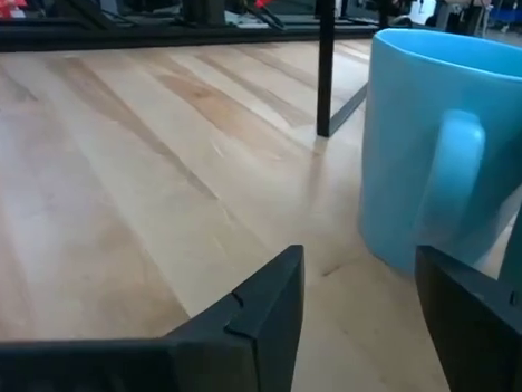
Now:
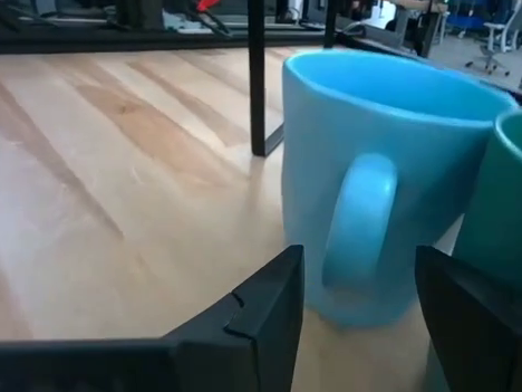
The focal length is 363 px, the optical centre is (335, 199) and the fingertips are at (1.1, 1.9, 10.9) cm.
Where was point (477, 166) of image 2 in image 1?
out of view
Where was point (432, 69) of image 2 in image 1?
[503, 43]
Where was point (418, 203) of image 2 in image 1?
[499, 156]
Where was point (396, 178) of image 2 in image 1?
[484, 129]
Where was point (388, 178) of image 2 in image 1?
[478, 128]
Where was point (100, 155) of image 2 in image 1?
[186, 133]
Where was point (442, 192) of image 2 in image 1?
[520, 144]
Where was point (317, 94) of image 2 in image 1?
[408, 59]
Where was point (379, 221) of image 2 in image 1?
[473, 166]
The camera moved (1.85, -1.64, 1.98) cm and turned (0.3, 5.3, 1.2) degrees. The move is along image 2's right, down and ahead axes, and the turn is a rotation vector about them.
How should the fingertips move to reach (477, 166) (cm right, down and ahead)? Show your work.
Same point in image 1: out of view, so can't triangulate
Depth by eye ≈ 10.9 cm
Right of the camera = (x − centre x) × depth / focal length = (477 − 335) × 10.9 / 363 = 4.3 cm
Down from the camera = (y − centre y) × depth / focal length = (166 − 199) × 10.9 / 363 = -1.0 cm
From the fingertips = (right, down, depth) − fingertips = (4.3, -1.0, 10.9) − (1.1, 1.9, 10.9) = (3.2, -2.9, 0.0) cm
Between the fingers? no
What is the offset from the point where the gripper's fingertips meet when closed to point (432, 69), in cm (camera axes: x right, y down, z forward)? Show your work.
Same point in image 1: (503, 43)
Lens distortion: small
With the camera's turn undone = (503, 43) rotated by (-0.3, -5.3, -1.2) degrees = (460, 48)
Disparity in x = 460 − 432 = 28 px
Pixels from centre = 460 − 335 = 125 px
Depth = (focal length × move right − pixels from centre × move ahead) / disparity = (363 × 1.85 − 125 × 1.98) / 28 = (671.55 − 247.5) / 28 = 424.05 / 28 = 15.1 cm
Right of the camera = (x − centre x) × depth / focal length = (432 − 335) × 15.1 / 363 = 4.0 cm
Down from the camera = (y − centre y) × depth / focal length = (69 − 199) × 15.1 / 363 = -5.4 cm
From the fingertips = (right, down, depth) − fingertips = (4.0, -5.4, 15.1) − (1.1, 1.9, 10.9) = (2.9, -7.3, 4.2) cm
Between the fingers? no
